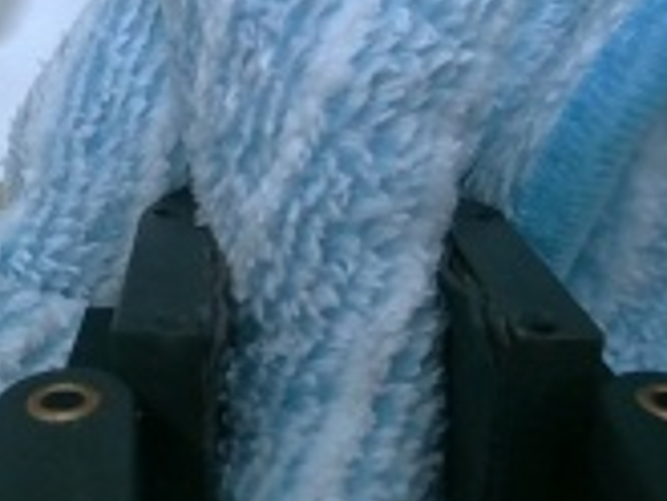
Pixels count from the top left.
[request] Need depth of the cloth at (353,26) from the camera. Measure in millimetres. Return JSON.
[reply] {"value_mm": 77}
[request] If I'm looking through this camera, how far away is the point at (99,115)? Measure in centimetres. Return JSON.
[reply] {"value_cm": 9.1}
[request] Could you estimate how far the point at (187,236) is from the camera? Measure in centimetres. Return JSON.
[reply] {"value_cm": 8.3}
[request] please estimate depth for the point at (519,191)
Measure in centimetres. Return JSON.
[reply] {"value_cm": 9.0}
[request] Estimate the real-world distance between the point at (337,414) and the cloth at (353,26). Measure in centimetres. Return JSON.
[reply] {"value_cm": 3.4}
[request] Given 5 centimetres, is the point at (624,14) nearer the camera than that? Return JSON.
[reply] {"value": false}
